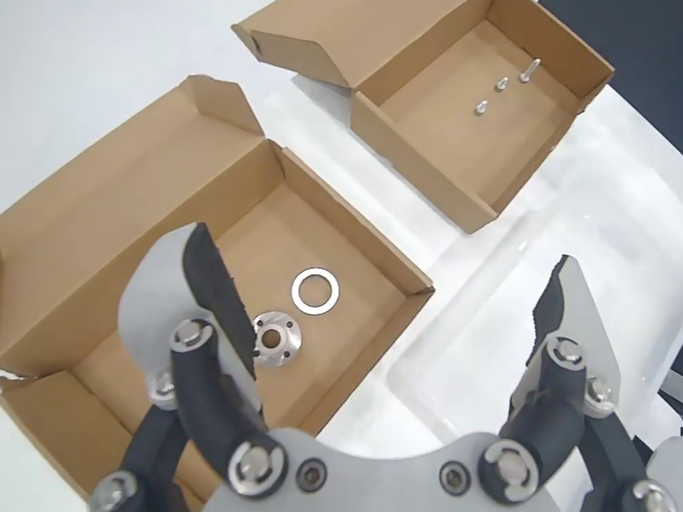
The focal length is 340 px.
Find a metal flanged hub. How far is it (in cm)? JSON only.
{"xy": [278, 338], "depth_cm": 35.2}
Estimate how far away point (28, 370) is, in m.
0.277
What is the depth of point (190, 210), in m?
0.325
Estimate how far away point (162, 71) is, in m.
1.186
